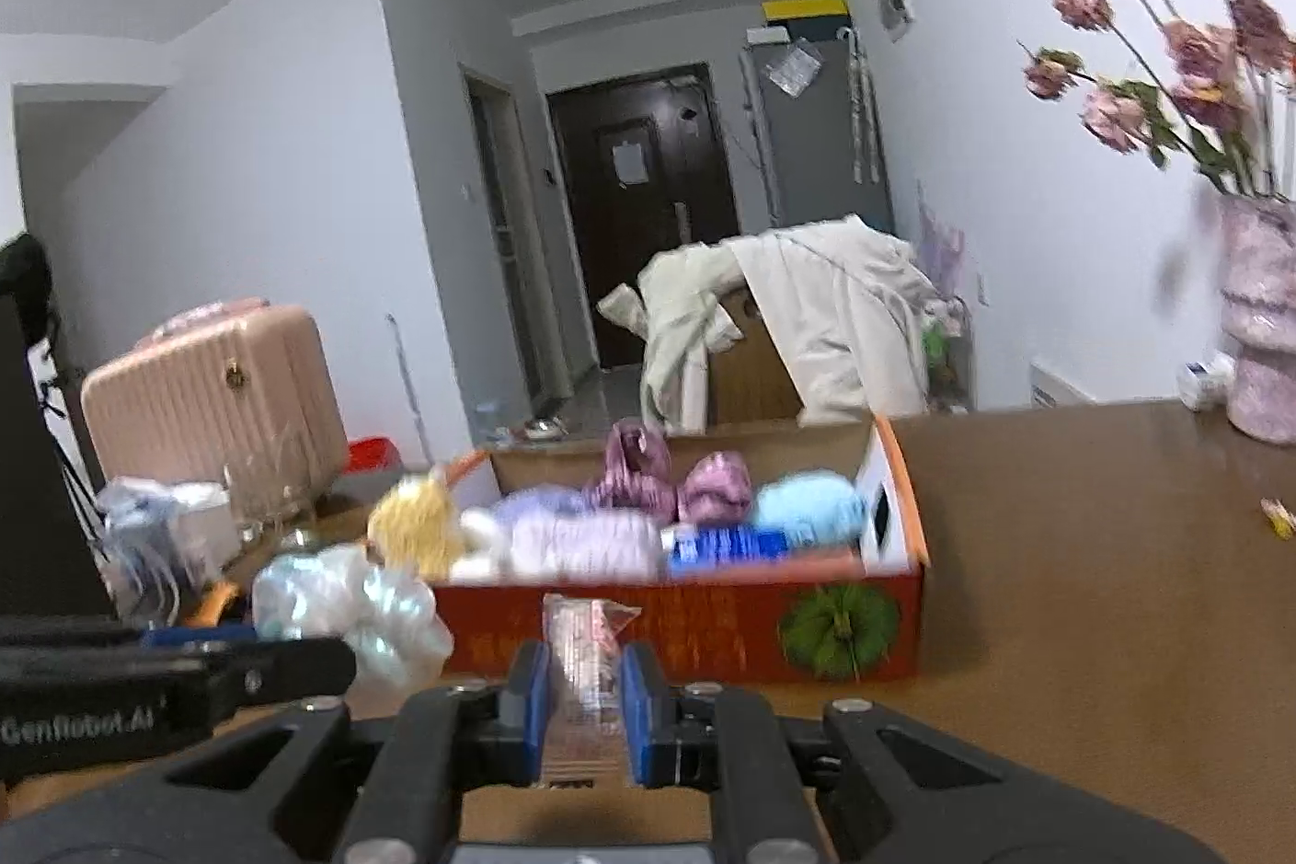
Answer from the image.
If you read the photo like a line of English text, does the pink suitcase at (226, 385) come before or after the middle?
before
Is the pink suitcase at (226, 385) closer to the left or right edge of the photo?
left
